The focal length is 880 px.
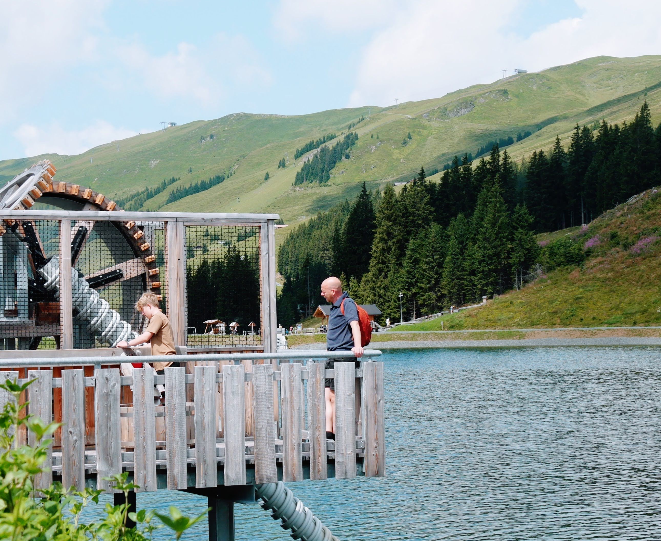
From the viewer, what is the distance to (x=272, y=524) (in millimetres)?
20873

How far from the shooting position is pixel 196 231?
13.2 m

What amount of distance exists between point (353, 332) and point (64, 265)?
4085 mm

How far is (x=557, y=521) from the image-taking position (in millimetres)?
20590

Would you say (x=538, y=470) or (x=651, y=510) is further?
(x=538, y=470)

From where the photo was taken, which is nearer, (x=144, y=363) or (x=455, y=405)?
(x=144, y=363)

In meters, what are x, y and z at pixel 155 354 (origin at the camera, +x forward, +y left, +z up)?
(11.96, 2.38, -1.14)

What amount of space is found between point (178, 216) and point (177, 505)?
11751mm

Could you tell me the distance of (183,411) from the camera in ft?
35.3

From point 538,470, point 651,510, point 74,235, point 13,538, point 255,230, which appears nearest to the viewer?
point 13,538

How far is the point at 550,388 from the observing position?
49886 millimetres

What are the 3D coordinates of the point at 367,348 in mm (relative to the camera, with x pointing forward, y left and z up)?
(12218, -510, -1077)

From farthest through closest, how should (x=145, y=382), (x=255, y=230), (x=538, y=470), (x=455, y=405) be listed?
(x=455, y=405), (x=538, y=470), (x=255, y=230), (x=145, y=382)

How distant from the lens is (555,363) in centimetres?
6811

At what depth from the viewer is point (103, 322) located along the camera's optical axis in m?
16.6

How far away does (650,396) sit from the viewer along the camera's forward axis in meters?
43.9

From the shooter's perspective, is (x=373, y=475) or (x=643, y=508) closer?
(x=373, y=475)

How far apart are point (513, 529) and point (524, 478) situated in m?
5.95

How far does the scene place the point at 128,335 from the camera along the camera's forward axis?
53.6ft

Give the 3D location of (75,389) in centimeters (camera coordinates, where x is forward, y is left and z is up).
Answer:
(1047, 303, -141)

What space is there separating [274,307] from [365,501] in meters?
11.6

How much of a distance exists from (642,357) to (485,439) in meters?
42.2

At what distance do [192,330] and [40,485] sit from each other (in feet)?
17.3
